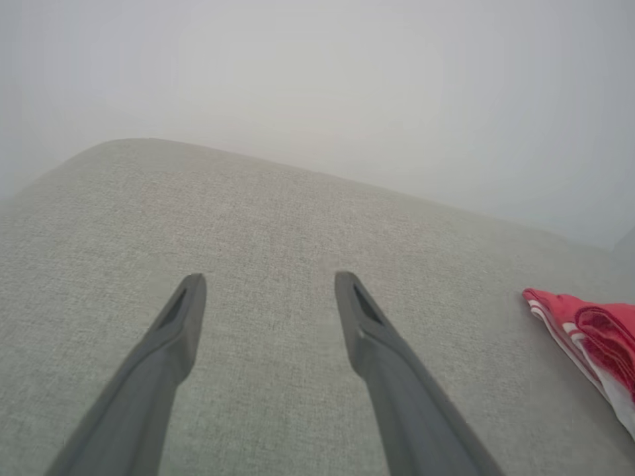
In camera coordinates, pixel (479, 337) has a depth of 241 mm.
From the lens, pixel (520, 439) is about 196 mm away.
The distance from the camera to pixel (560, 357) is 242 mm.
Of pixel (186, 78) and pixel (573, 406), the lower depth value goes to pixel (573, 406).
The camera depth at pixel (292, 315) is 219 mm.
The camera's distance to pixel (505, 387) comes out to 217 mm.
Going straight from pixel (479, 337) to pixel (505, 387) covers 34 mm.
